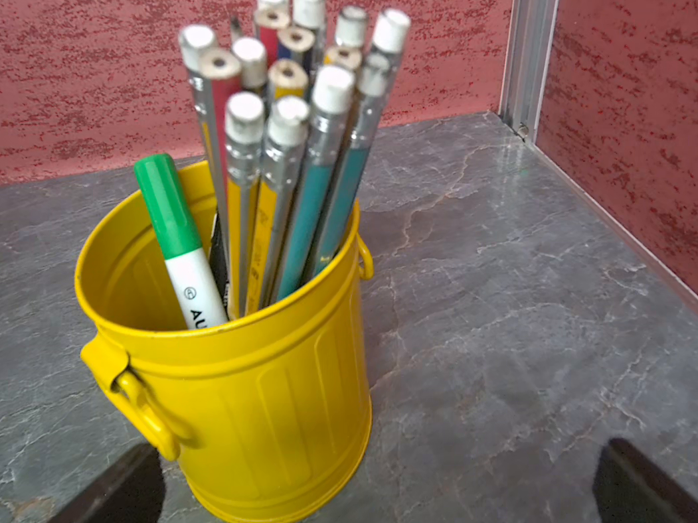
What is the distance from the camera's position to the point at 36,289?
31.7cm

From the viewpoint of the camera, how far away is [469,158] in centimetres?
39.5

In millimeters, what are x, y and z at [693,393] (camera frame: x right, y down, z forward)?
(171, 61, 221)

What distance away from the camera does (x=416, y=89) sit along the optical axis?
47.3cm

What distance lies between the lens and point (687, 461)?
0.655 feet

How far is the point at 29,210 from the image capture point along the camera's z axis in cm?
39.0

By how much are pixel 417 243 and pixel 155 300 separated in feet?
0.60

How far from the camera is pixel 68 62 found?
39.5cm

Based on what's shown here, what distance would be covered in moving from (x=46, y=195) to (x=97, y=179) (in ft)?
0.14

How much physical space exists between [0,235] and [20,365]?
0.15m

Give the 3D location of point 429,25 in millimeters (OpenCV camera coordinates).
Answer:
(82, -225, 432)

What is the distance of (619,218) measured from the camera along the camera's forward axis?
391 millimetres

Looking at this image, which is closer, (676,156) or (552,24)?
(676,156)

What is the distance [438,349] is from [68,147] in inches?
15.97

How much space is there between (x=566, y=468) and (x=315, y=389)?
0.408ft

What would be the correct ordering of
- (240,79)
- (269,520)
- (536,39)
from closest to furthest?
(240,79) < (269,520) < (536,39)

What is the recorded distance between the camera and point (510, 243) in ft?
1.02

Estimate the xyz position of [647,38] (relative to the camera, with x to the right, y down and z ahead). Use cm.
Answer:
(22.9, -16.0, 31.7)

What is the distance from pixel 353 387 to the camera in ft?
0.60

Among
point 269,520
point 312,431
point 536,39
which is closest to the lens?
point 312,431

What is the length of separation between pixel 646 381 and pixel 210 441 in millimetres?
210

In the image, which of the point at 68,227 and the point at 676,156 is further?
the point at 68,227
